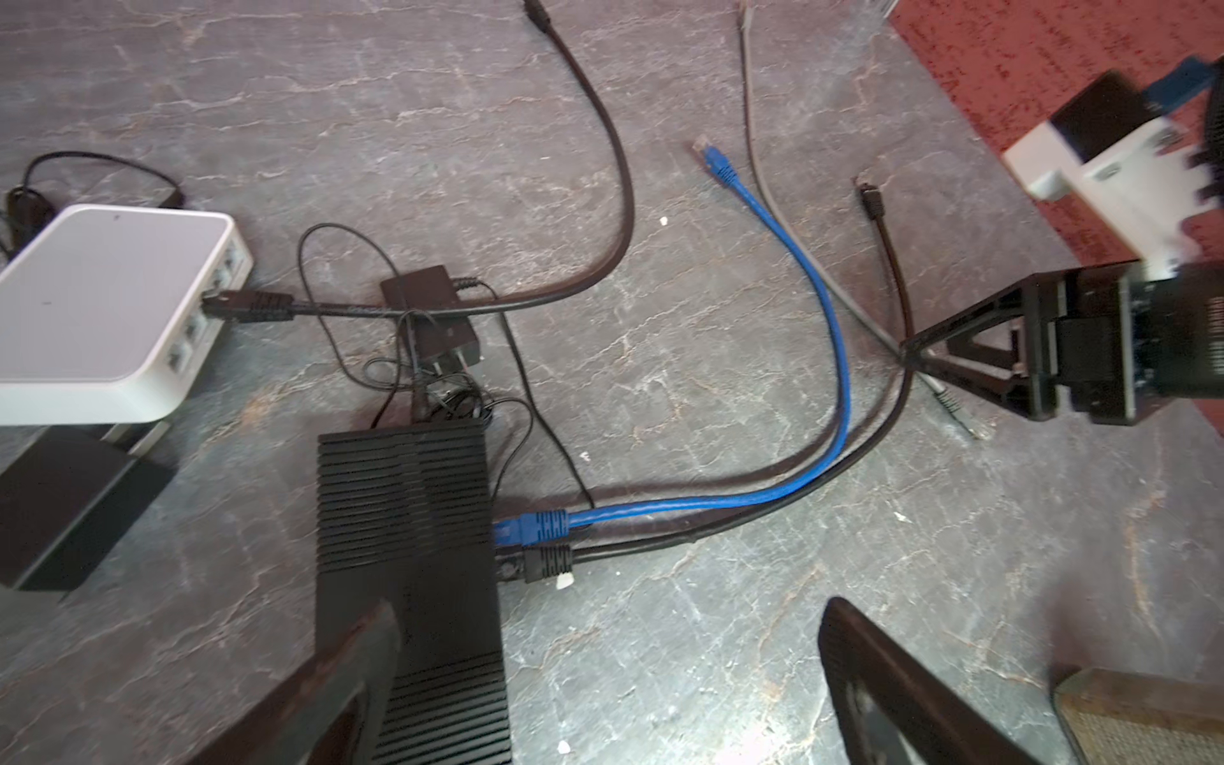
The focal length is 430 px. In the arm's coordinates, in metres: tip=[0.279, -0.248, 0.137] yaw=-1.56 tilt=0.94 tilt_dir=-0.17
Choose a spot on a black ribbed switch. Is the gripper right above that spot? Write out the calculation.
Black ribbed switch: at (407, 563)
Going straight down, the gripper lands at: (539, 617)
Offset right in the image ≈ -0.058 m
Offset up in the image ≈ 0.019 m
Image right, in the arm's axes = (cos(yaw), sin(yaw)) = (cos(-1.56), sin(-1.56)) = (0.011, -1.000)
Image up, in the arm's axes = (-sin(yaw), cos(yaw)) = (1.000, 0.011)
Move = offset right × image right + offset up × image up = -0.058 × (0.011, -1.000) + 0.019 × (1.000, 0.011) = (0.018, 0.058) m
New position = tip + move = (0.279, -0.248) + (0.018, 0.058) = (0.297, -0.190) m
Distance to move = √(0.018² + 0.058²) = 0.061 m
Lined up (within 0.02 m)? 0.061 ≥ 0.02, so no
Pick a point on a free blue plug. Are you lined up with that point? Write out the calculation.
Free blue plug: at (716, 158)
Going straight down, the gripper lands at: (539, 617)
Offset right in the image ≈ 0.120 m
Offset up in the image ≈ 0.305 m
Image right, in the arm's axes = (cos(yaw), sin(yaw)) = (cos(-1.56), sin(-1.56)) = (0.011, -1.000)
Image up, in the arm's axes = (-sin(yaw), cos(yaw)) = (1.000, 0.011)
Move = offset right × image right + offset up × image up = 0.120 × (0.011, -1.000) + 0.305 × (1.000, 0.011) = (0.306, -0.117) m
New position = tip + move = (0.279, -0.248) + (0.306, -0.117) = (0.585, -0.365) m
Distance to move = √(0.306² + (-0.117)²) = 0.328 m
Lined up (within 0.02 m)? 0.328 ≥ 0.02, so no
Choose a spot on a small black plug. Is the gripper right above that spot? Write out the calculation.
Small black plug: at (871, 198)
Going straight down, the gripper lands at: (539, 617)
Offset right in the image ≈ 0.276 m
Offset up in the image ≈ 0.309 m
Image right, in the arm's axes = (cos(yaw), sin(yaw)) = (cos(-1.56), sin(-1.56)) = (0.011, -1.000)
Image up, in the arm's axes = (-sin(yaw), cos(yaw)) = (1.000, 0.011)
Move = offset right × image right + offset up × image up = 0.276 × (0.011, -1.000) + 0.309 × (1.000, 0.011) = (0.312, -0.273) m
New position = tip + move = (0.279, -0.248) + (0.312, -0.273) = (0.591, -0.521) m
Distance to move = √(0.312² + (-0.273)²) = 0.415 m
Lined up (within 0.02 m)? 0.415 ≥ 0.02, so no
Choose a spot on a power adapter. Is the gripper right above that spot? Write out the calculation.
Power adapter: at (445, 337)
Going straight down, the gripper lands at: (539, 617)
Offset right in the image ≈ -0.059 m
Offset up in the image ≈ 0.121 m
Image right, in the arm's axes = (cos(yaw), sin(yaw)) = (cos(-1.56), sin(-1.56)) = (0.011, -1.000)
Image up, in the arm's axes = (-sin(yaw), cos(yaw)) = (1.000, 0.011)
Move = offset right × image right + offset up × image up = -0.059 × (0.011, -1.000) + 0.121 × (1.000, 0.011) = (0.120, 0.060) m
New position = tip + move = (0.279, -0.248) + (0.120, 0.060) = (0.399, -0.188) m
Distance to move = √(0.120² + 0.060²) = 0.134 m
Lined up (within 0.02 m)? 0.134 ≥ 0.02, so no
